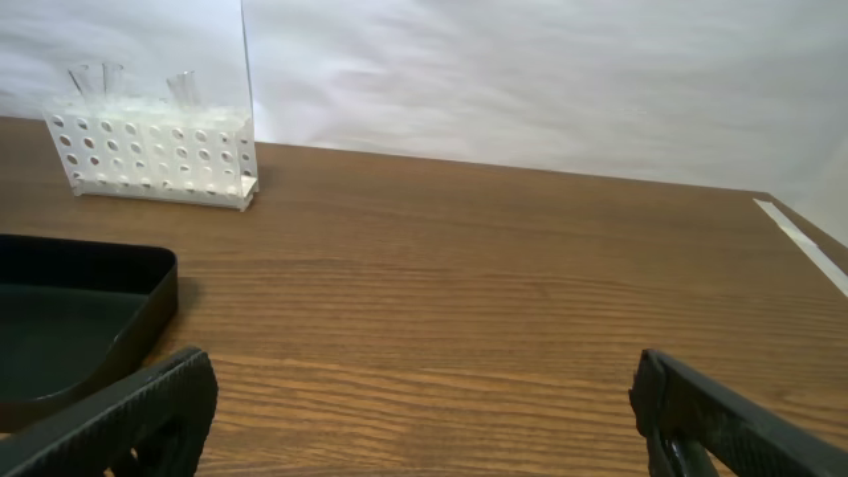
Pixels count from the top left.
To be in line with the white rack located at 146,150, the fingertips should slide 27.8 cm left.
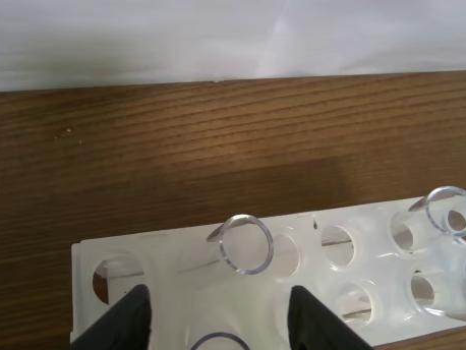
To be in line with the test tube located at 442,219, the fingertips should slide 9.5 cm right.
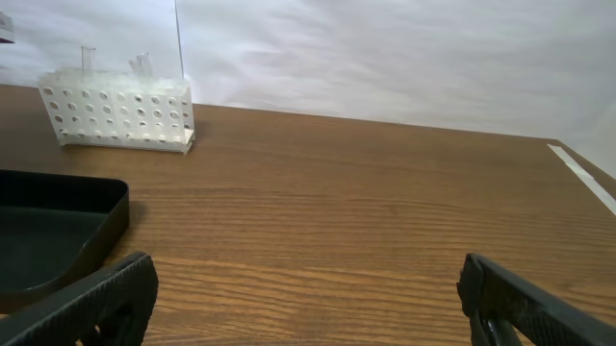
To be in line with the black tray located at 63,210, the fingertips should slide 26.5 cm left.
